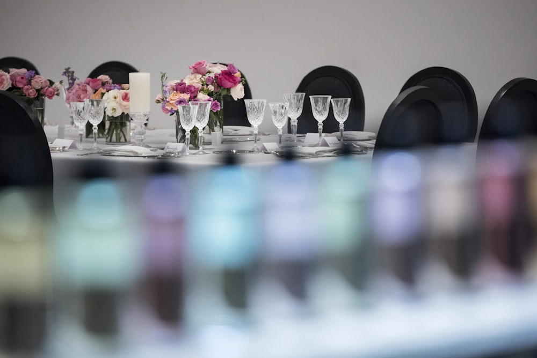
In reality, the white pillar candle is 0.08 metres wide.
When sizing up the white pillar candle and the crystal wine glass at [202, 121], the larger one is the crystal wine glass.
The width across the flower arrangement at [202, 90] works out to 0.34 metres.
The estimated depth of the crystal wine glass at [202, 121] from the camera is 3.40 metres.
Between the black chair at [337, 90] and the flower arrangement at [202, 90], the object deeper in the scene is the black chair.
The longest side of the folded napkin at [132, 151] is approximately 0.22 metres.
